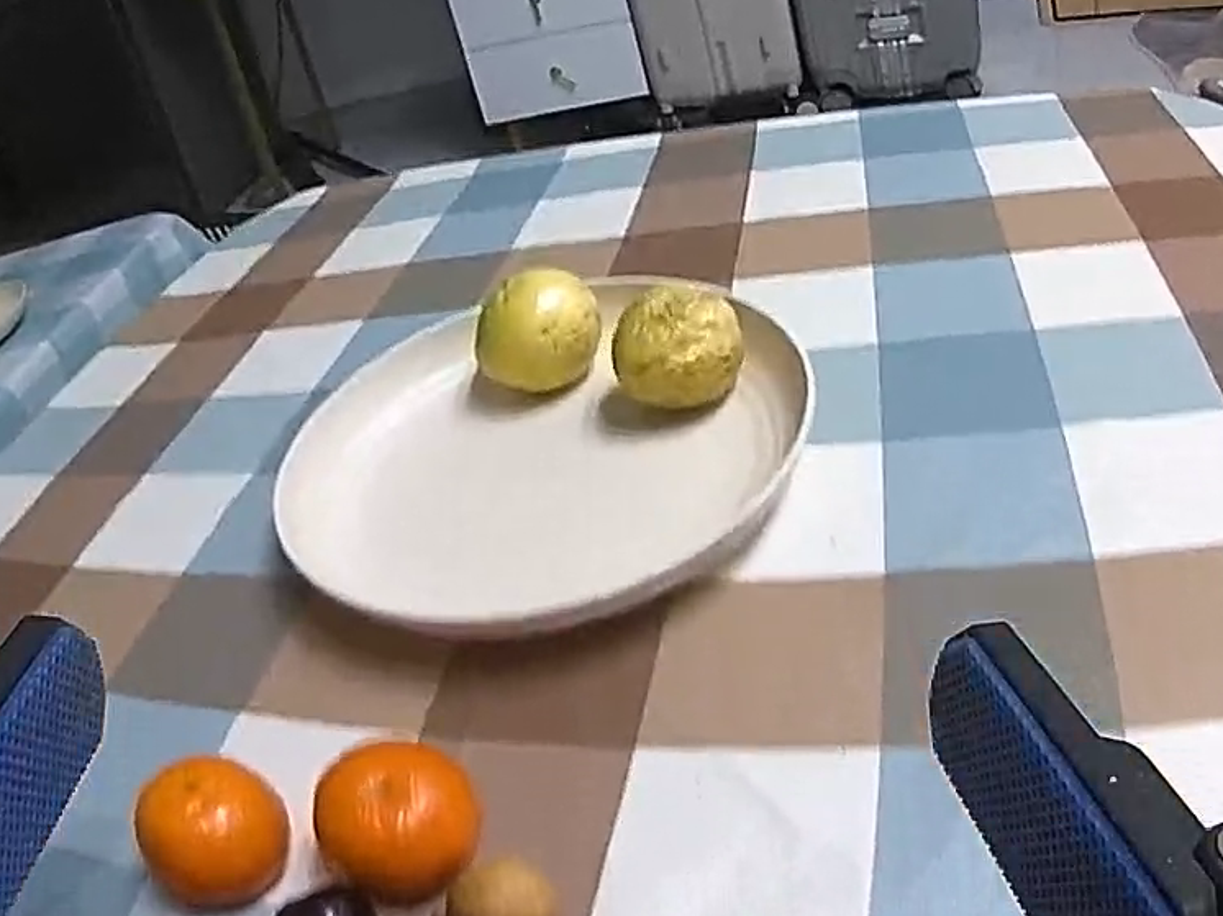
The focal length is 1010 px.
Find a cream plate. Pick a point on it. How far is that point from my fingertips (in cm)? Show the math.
Where the fingertips would meet: pixel (523, 630), depth ≈ 12.9 cm
Cream plate: pixel (456, 505), depth ≈ 31.7 cm
Forward = object depth − fingertip depth = 31.7 − 12.9 = 18.8 cm
Right of the fingertips ≈ -2.0 cm
Down from the fingertips ≈ 1.2 cm
Distance = √(forward² + right² + down²) = √(18.8² + (-2.0)² + 1.2²) = 18.9 cm
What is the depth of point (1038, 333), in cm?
31.1
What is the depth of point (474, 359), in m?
0.381
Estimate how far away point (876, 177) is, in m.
0.447
